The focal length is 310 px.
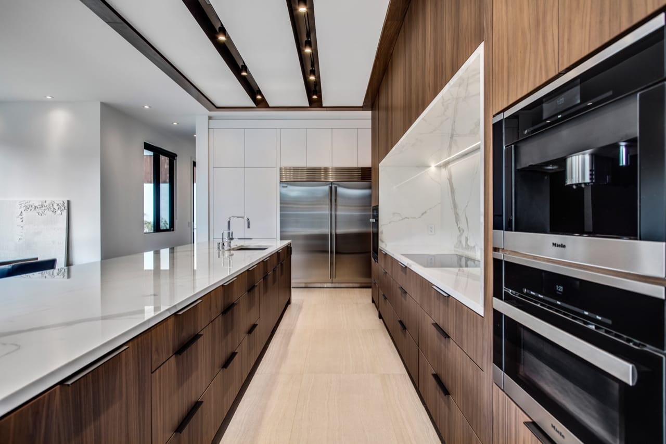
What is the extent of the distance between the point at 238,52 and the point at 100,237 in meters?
3.32

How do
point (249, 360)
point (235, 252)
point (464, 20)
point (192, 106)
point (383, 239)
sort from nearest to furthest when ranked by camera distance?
1. point (464, 20)
2. point (249, 360)
3. point (235, 252)
4. point (383, 239)
5. point (192, 106)

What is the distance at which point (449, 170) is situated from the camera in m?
2.65

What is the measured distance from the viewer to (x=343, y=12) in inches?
99.3

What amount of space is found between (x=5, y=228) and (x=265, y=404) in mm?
5176

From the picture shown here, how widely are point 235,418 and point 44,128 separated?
5146 millimetres

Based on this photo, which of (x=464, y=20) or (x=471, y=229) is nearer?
(x=464, y=20)

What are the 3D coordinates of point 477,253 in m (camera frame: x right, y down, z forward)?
(1.04, 0.22, 2.22)

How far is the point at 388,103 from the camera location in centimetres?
299

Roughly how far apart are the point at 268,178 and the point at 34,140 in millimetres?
3343

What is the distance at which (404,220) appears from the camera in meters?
3.08

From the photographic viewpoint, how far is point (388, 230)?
3.19 metres

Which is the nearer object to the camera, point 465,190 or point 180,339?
point 180,339

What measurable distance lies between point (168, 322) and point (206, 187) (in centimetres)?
444

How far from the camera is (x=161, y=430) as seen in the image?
0.96m

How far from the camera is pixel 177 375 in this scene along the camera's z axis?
3.51 feet

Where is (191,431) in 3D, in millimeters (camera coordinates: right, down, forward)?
(-536, 794, 1176)

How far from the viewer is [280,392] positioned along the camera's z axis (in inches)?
79.5

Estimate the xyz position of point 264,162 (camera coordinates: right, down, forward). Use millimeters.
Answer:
(-1123, -982, 5086)

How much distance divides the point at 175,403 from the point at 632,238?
1.32 metres

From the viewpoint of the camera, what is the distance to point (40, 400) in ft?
1.83

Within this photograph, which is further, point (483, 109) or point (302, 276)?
point (302, 276)

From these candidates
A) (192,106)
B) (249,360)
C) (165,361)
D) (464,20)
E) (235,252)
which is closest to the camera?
(165,361)
